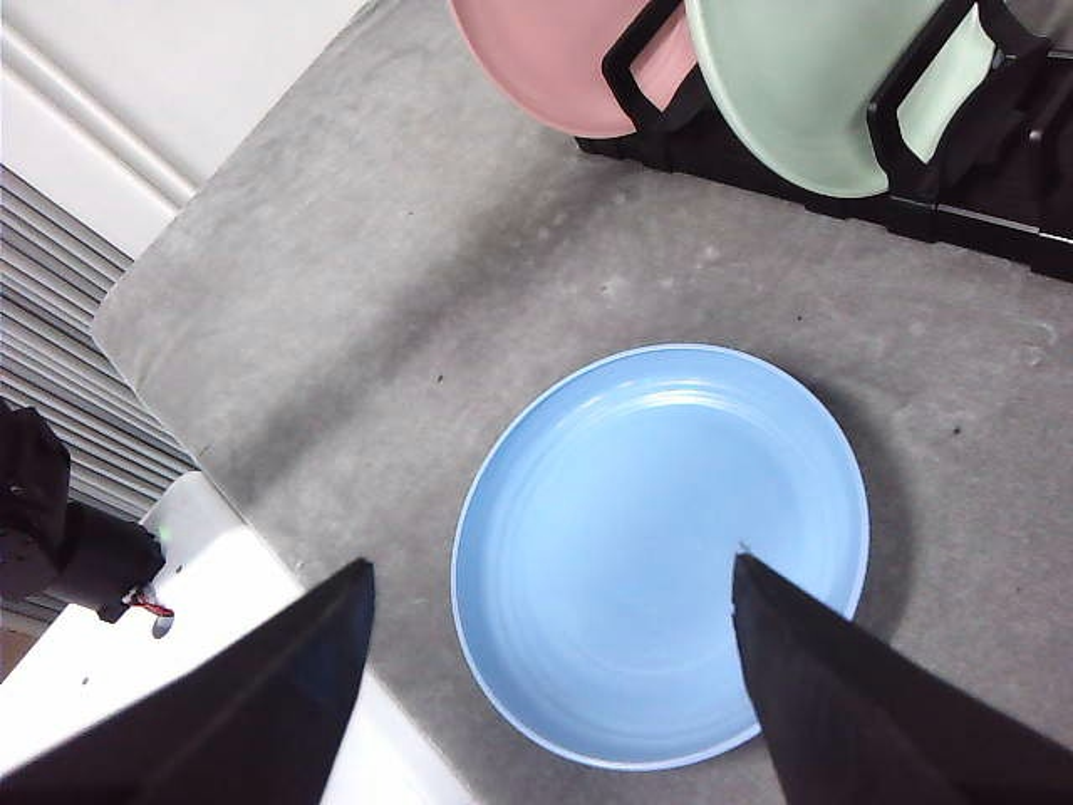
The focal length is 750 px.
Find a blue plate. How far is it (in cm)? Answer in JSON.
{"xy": [668, 460], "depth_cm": 37.5}
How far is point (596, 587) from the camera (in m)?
0.361
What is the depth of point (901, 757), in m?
0.072
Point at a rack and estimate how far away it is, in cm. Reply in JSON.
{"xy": [993, 193], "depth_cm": 35.4}
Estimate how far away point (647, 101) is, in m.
0.479
